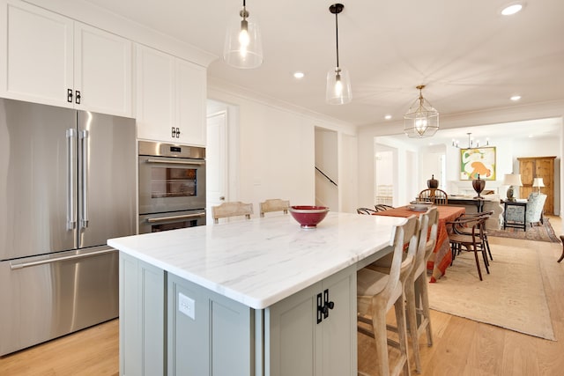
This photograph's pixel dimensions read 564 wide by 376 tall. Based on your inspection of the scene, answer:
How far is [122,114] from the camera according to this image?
239 cm

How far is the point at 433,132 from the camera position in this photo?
4.18 meters

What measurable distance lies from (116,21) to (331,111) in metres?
4.04

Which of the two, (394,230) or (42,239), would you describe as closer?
(394,230)

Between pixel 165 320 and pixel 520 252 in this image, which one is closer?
pixel 165 320

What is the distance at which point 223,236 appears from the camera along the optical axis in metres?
1.63

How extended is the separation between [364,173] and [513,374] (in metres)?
5.72

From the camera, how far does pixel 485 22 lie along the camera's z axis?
240 cm

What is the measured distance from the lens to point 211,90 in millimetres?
3744

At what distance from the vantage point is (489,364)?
1.80m

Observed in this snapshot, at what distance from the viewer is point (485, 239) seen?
12.4 feet

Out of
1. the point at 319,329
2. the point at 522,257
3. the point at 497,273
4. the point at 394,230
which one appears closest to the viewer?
the point at 319,329

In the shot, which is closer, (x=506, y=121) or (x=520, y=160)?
(x=506, y=121)

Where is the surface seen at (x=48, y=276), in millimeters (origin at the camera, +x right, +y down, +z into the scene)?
(-1672, 638, 1979)

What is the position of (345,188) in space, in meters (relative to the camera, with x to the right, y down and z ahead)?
(1.61, 0.00, 6.97)

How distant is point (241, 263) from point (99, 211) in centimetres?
171

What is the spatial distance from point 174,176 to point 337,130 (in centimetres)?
451

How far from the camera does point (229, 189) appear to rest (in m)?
4.10

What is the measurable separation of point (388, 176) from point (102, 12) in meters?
10.9

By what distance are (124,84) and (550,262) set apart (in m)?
5.72

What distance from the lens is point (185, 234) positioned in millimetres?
1678

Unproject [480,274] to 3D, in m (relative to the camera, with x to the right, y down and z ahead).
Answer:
(2.34, 1.02, 3.25)

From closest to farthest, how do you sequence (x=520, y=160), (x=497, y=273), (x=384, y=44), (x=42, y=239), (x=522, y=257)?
(x=42, y=239), (x=384, y=44), (x=497, y=273), (x=522, y=257), (x=520, y=160)
